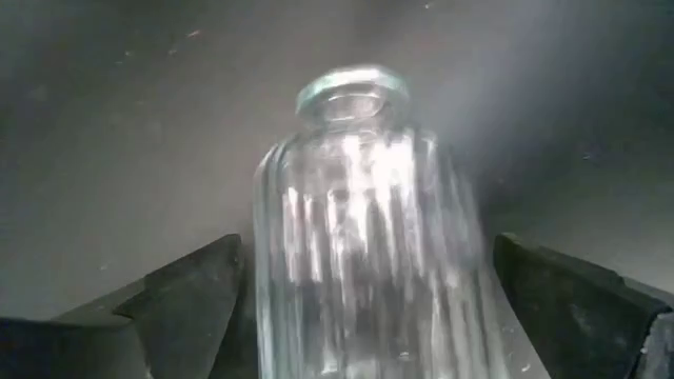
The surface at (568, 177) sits 15 cm from the camera.
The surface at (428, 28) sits 16 cm from the camera.
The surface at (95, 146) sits 12 cm from the camera.
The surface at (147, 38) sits 13 cm from the camera.
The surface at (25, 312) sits 10 cm from the camera.
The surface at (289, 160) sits 12 cm from the camera.
